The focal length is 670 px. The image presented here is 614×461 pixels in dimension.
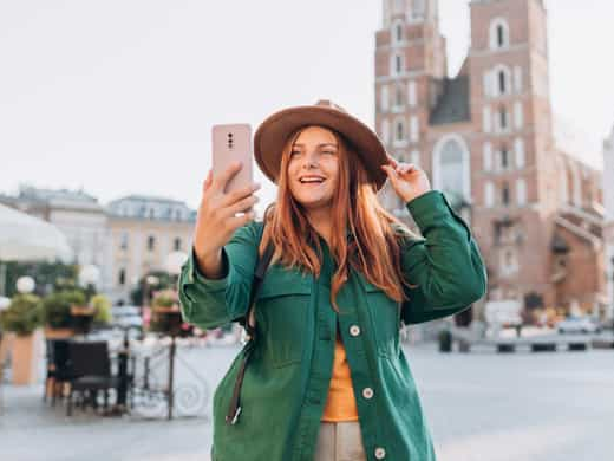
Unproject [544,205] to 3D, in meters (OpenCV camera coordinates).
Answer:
(16.07, -1.71, 44.80)

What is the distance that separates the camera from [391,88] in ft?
168

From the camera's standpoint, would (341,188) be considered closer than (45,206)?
Yes

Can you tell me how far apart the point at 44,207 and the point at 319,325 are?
53.3 m

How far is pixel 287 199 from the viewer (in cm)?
171

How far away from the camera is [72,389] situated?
7.51m

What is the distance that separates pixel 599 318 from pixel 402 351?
44.7m

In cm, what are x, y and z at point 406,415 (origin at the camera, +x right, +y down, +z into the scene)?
(23, 43, 154)

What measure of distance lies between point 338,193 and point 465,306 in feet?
1.41

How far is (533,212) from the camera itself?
1739 inches

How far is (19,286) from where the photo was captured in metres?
13.3

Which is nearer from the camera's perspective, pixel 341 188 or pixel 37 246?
pixel 341 188

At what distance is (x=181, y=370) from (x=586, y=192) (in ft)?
167

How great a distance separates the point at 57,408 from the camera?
8569mm

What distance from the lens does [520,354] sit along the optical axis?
21.2 meters

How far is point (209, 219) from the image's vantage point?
1353 millimetres

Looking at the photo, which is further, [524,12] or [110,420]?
[524,12]

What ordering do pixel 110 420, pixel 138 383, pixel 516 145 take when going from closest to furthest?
1. pixel 110 420
2. pixel 138 383
3. pixel 516 145

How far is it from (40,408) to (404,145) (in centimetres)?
4343

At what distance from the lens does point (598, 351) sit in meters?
21.0

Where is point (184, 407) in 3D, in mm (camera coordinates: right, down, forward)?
(-1529, 2213, 8473)

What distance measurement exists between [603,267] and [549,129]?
34.5ft

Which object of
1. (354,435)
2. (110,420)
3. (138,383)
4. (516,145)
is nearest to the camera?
(354,435)
